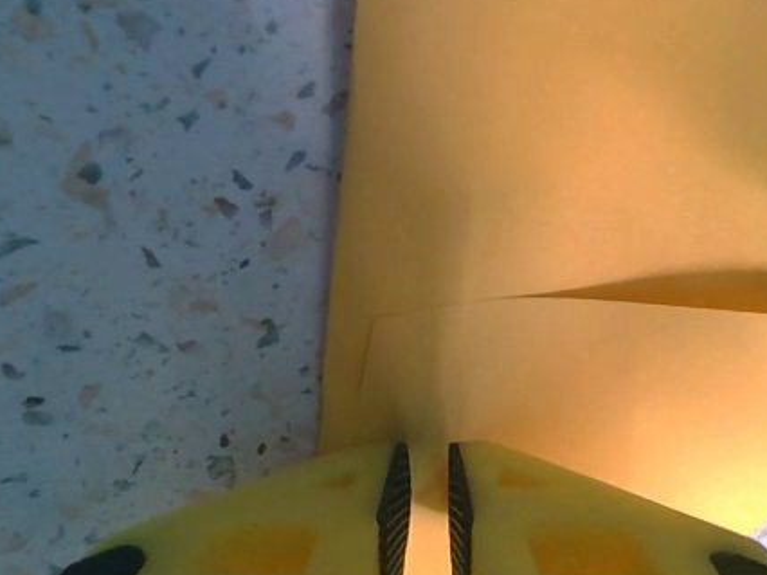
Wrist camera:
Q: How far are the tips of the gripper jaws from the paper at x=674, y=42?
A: 2.5in
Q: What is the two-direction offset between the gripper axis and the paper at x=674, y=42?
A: right 1.1in, up 2.1in
